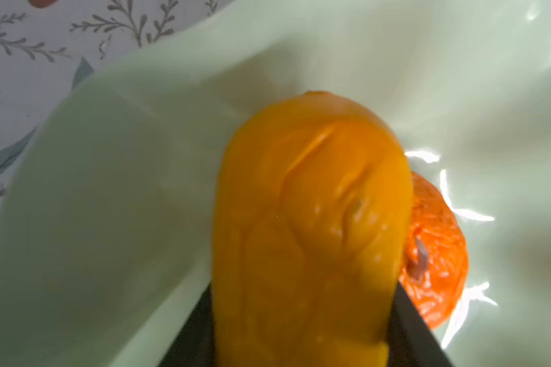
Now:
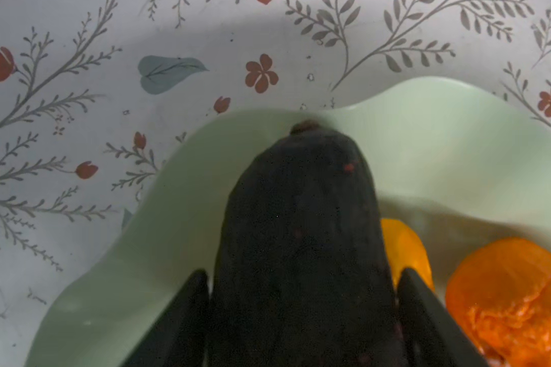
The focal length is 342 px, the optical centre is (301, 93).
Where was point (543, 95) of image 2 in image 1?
hidden
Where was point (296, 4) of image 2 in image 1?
out of view
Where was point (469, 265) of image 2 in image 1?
moved
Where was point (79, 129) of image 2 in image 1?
out of view
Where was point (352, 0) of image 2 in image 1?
out of view
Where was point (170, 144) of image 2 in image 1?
out of view
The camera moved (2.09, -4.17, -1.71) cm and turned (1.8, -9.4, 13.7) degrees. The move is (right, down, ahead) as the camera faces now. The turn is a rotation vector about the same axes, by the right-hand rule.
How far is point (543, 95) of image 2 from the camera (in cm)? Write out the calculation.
Match in image 1: hidden, so can't triangulate
Depth ≈ 16.7 cm
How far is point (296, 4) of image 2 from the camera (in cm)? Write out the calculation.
Match in image 1: out of view, so can't triangulate
Depth ≈ 17.0 cm
